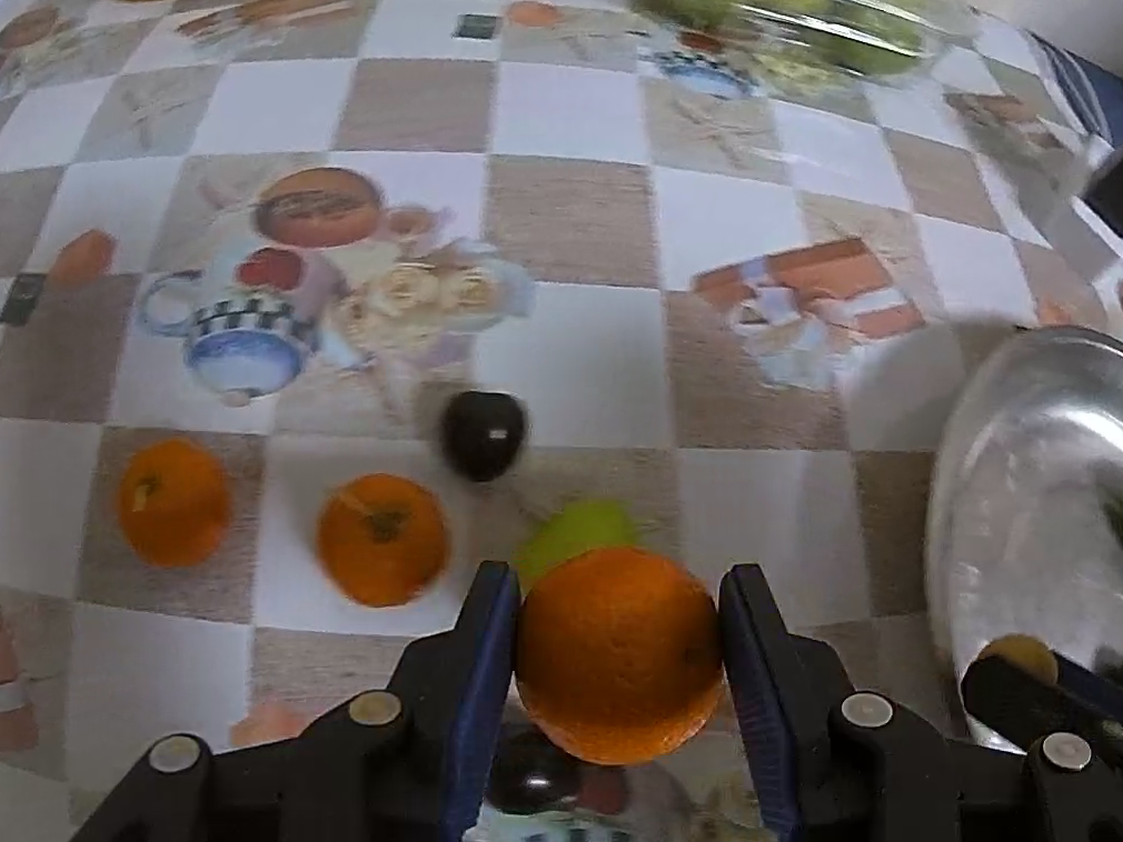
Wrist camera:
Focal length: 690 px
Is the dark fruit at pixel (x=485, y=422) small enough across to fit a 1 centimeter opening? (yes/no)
no
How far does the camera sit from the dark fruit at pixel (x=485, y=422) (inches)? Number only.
7.6
